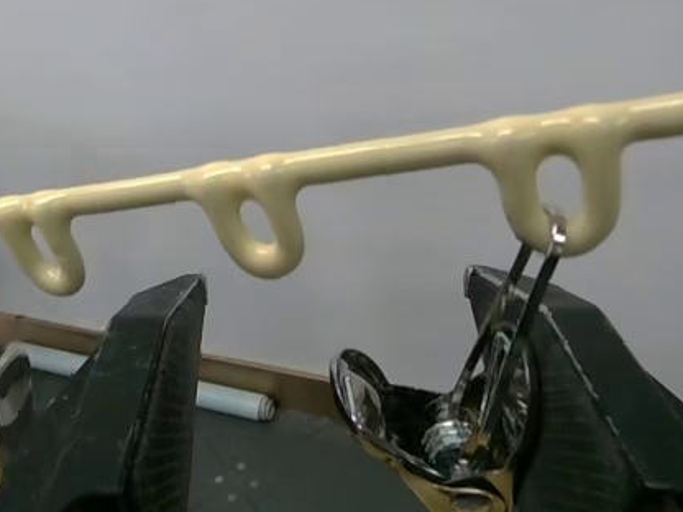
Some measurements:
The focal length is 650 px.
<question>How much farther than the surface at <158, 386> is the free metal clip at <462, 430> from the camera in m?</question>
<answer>My estimate is 0.026 metres.</answer>
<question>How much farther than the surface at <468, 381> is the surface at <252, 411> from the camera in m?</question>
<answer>My estimate is 0.978 metres.</answer>
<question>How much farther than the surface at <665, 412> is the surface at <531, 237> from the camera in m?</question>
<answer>My estimate is 0.026 metres.</answer>
